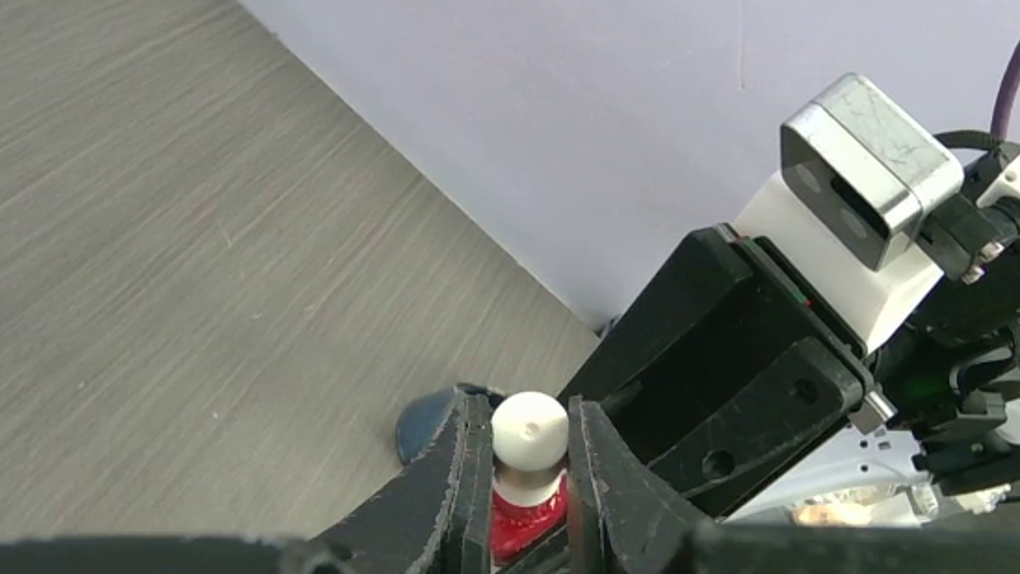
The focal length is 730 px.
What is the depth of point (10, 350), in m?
0.48
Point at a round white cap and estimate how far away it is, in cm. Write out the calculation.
Position in the image: (530, 422)
Edges: (530, 392), (530, 470)
Span in pixels = 470 - 392 = 78 px
Actual span ≈ 1.4 cm
Depth = focal length × actual span / span in pixels = 730 × 1.4 / 78 = 13.1 cm
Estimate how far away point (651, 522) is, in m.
0.08
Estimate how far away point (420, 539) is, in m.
0.07
